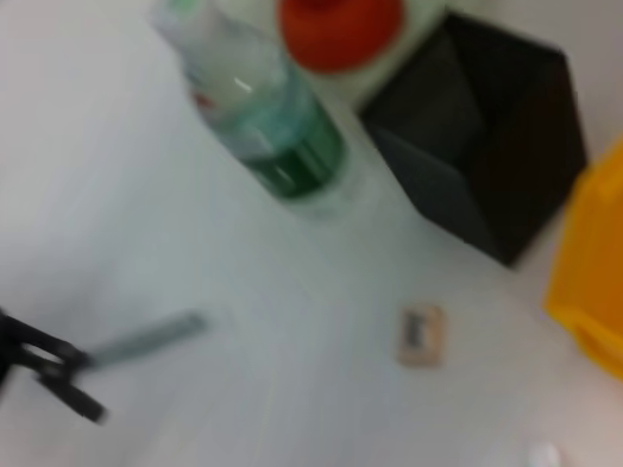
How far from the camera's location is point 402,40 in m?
0.50

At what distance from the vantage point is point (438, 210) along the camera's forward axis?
0.39 m

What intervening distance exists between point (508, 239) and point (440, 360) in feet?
0.25

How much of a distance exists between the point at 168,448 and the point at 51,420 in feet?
0.32

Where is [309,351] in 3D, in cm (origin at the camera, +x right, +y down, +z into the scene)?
(-0.1, 6.9, 42.5)

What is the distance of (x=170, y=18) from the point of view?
1.111 ft

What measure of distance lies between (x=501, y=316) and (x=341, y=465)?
116 millimetres

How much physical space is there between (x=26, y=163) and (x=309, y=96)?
34.1 centimetres

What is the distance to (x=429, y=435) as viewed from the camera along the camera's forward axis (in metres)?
0.37

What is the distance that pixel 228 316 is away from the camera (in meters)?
0.46

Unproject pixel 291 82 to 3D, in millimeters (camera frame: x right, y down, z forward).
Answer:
(-10, -80, 380)

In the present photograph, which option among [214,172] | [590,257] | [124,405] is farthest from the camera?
[214,172]

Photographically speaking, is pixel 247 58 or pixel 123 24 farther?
pixel 123 24

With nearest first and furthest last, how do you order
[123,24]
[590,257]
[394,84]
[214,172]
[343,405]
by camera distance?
[590,257]
[394,84]
[343,405]
[214,172]
[123,24]

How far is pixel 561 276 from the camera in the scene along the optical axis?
0.971 feet

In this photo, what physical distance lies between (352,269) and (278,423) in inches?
3.96

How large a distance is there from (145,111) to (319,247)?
0.748 feet

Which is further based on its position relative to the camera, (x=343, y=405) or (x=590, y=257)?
(x=343, y=405)

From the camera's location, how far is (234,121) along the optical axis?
37.3 centimetres

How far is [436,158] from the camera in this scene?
0.32 m

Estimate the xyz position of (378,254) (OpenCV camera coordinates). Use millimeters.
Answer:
(41, 13, 436)

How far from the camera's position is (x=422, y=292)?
0.41 meters

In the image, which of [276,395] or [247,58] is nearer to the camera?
[247,58]
